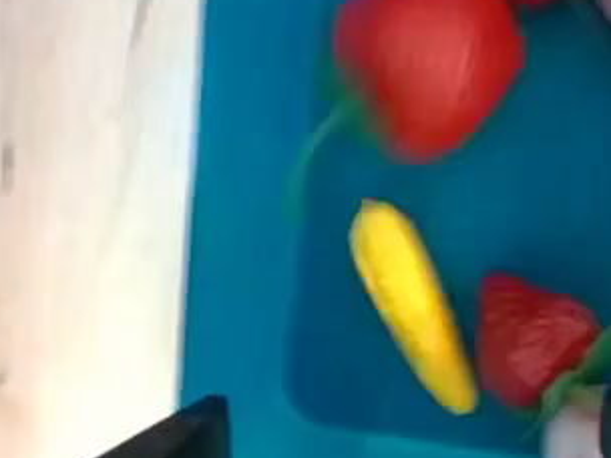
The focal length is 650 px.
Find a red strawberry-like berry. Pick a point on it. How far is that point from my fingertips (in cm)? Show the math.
Where the fingertips would meet: pixel (412, 421), depth ≈ 11.0 cm
Red strawberry-like berry: pixel (539, 330), depth ≈ 15.9 cm
Forward = object depth - fingertip depth = 15.9 - 11.0 = 4.9 cm
Right of the fingertips ≈ 3.6 cm
Down from the fingertips ≈ -1.3 cm
Total distance = √(forward² + right² + down²) = √(4.9² + 3.6² + (-1.3)²) = 6.2 cm
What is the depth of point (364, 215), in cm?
16.6
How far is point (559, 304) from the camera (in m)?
0.16
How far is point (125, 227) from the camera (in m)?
0.19
